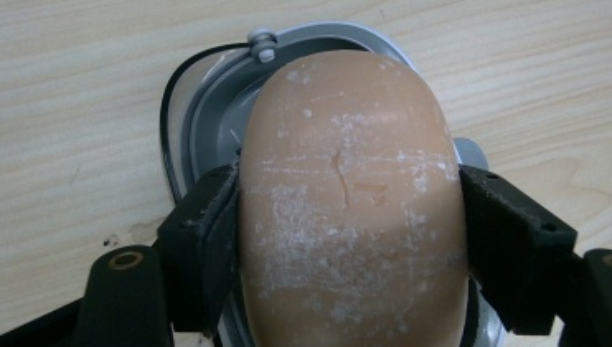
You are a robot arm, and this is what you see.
Of the two, pixel x=502, y=5 and pixel x=385, y=261, the one nearest the camera is pixel x=385, y=261.
Of the two, pixel x=594, y=304 and pixel x=467, y=175, the one nearest the camera is pixel x=594, y=304.
Of the two, pixel x=139, y=199 and the tan soap bar @ x=350, y=209, the one nearest the camera is the tan soap bar @ x=350, y=209.
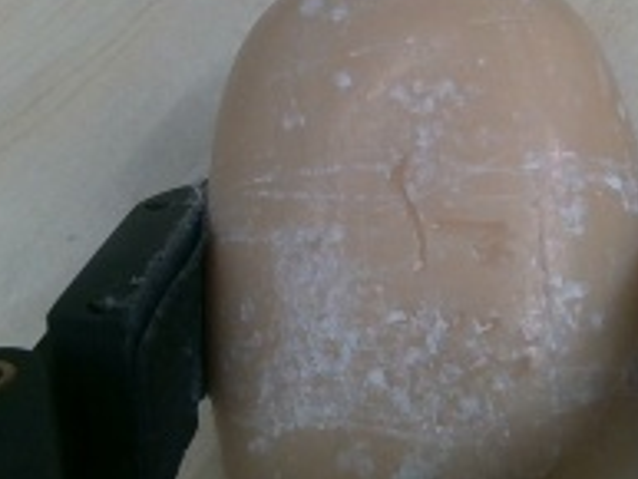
Of the two, the peach soap bar @ x=431, y=275 and pixel x=71, y=242, the one nearest the camera is the peach soap bar @ x=431, y=275.
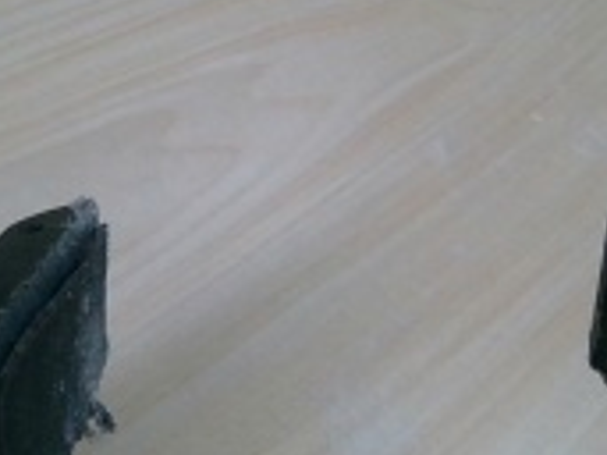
Of the two, pixel x=221, y=147 and pixel x=285, y=414, the one nearest the camera is pixel x=285, y=414.
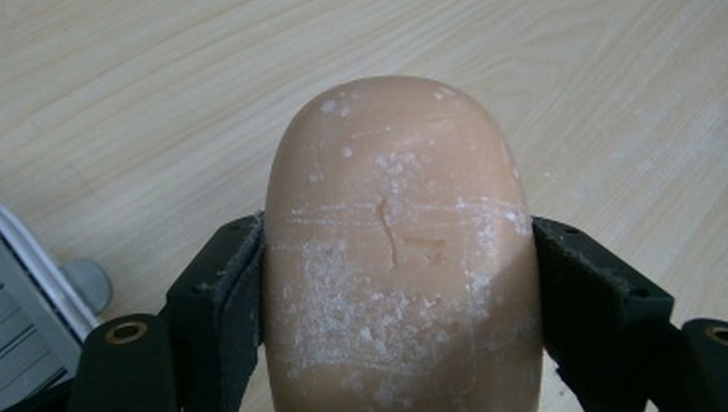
Of the two, pixel x=552, y=39 and the soap bar @ x=399, y=280, the one nearest the camera is the soap bar @ x=399, y=280.
